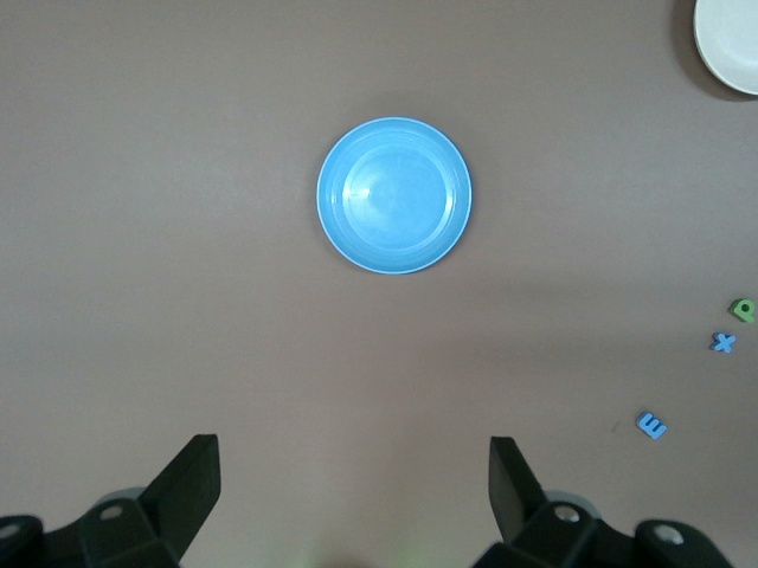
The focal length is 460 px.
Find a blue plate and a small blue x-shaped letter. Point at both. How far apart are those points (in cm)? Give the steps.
Blue plate: pixel (393, 194), depth ≈ 61.0 cm
Small blue x-shaped letter: pixel (723, 342), depth ≈ 62.8 cm
Difference across the image ≈ 49.7 cm
Depth difference = 62.8 - 61.0 = 1.8 cm
Straight-line distance = √(difference across the image² + depth difference²) = √(49.7² + 1.8²) = 49.7 cm
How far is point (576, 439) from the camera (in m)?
0.659
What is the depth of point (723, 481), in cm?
66.3
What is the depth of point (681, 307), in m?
0.628
